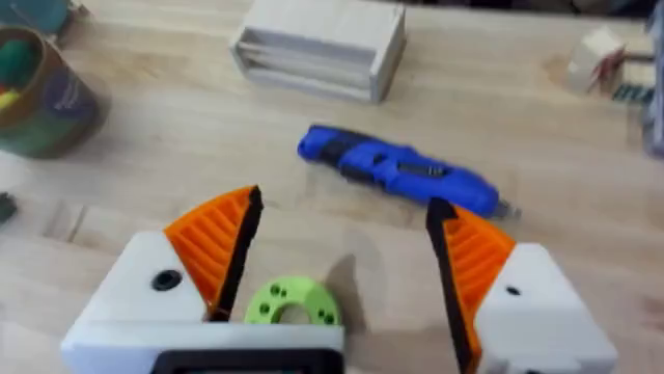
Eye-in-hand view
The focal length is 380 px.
Input: Tell me how long the screwdriver is, end to end.
Output: around 22.0cm
Input: teleop here, will the screwdriver fit between the pads at 7cm open? Yes or no?
Output: yes
Input: Depth to the green disc, please.
Output: around 34.3cm
